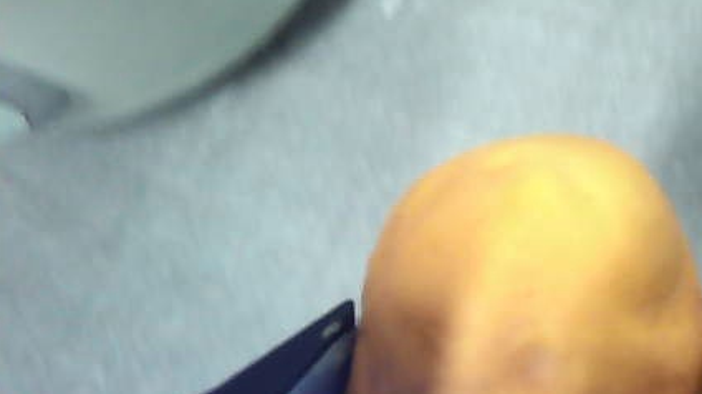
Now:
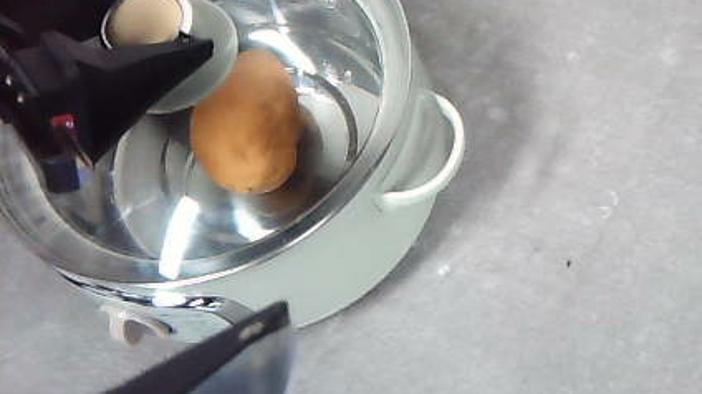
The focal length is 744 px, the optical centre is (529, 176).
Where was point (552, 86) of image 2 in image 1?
out of view
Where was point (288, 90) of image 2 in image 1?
out of view
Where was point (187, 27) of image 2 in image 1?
out of view
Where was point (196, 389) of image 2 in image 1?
on the gripper
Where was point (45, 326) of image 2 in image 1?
out of view
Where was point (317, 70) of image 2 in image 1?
out of view
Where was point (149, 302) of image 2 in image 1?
out of view
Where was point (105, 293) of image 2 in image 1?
out of view
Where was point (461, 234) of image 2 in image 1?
out of view
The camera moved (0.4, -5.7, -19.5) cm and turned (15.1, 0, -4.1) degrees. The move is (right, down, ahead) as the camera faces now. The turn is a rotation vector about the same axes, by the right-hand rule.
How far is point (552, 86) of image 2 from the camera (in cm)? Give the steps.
Match in image 1: out of view, so can't triangulate
Depth ≈ 56.5 cm
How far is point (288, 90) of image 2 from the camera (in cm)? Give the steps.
Match in image 1: out of view, so can't triangulate
Depth ≈ 47.4 cm
